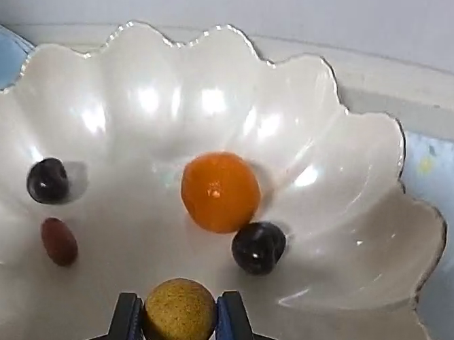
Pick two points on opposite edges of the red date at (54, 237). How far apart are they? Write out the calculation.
Physical size: about 3.0 cm
Edge pixels: (44, 220), (72, 264)
Apparent size = sqrt((72 - 44)^2 + (264 - 220)^2) = 52 px
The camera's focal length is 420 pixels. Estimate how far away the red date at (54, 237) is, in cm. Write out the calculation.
Distance = focal length * physical size / apparent size = 420 * 3.0 / 52 = 24.2 cm
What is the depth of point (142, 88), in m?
0.275
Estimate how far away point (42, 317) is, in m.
0.214
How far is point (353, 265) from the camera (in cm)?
19.3
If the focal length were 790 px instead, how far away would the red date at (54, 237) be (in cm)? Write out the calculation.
Distance = focal length * physical size / apparent size = 790 * 3.0 / 52 = 45.6 cm
